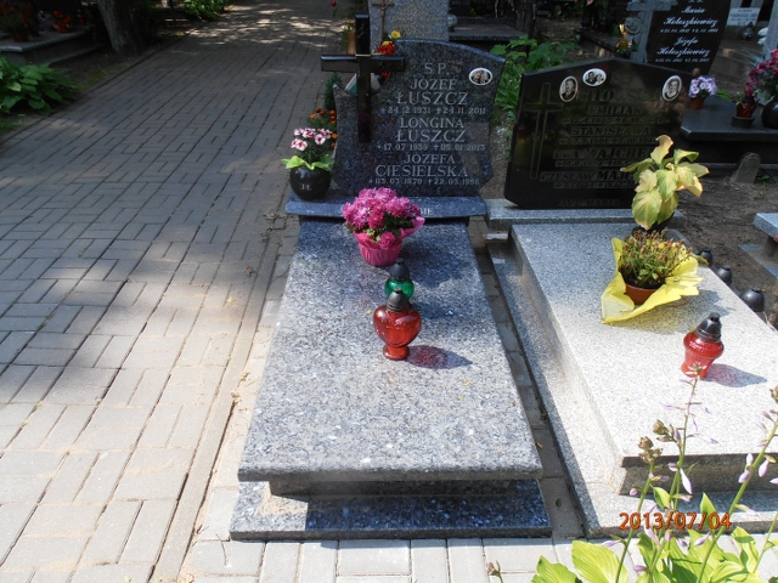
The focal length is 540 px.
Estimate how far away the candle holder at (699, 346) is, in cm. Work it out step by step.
Edge pixels: (709, 314), (703, 378)
Actual size ≈ 20.7 cm
Size in the image = √((709 - 703)² + (378 - 314)²) = 64 px
Distance = focal length · actual size / size in the image = 540 · 20.7 / 64 = 174.7 cm
